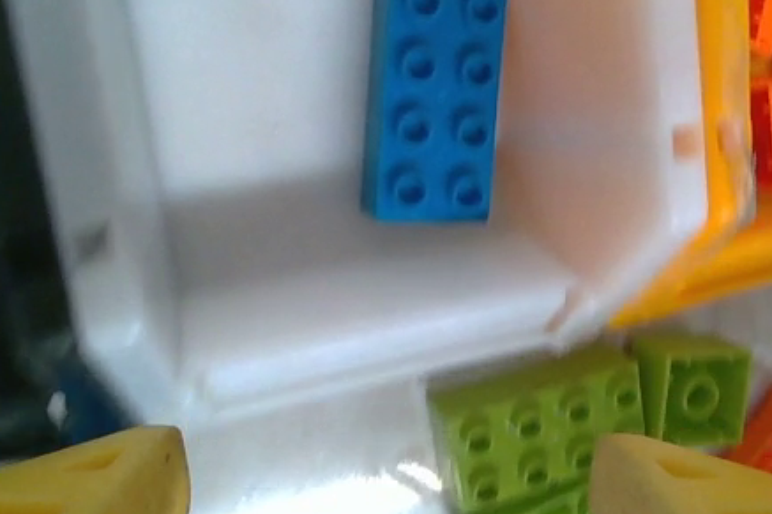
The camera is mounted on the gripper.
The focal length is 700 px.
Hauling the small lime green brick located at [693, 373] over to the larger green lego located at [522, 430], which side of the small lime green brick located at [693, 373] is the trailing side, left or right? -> right
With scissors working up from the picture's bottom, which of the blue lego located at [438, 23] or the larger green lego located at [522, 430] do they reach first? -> the larger green lego
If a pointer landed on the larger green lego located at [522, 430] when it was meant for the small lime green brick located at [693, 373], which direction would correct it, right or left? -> right
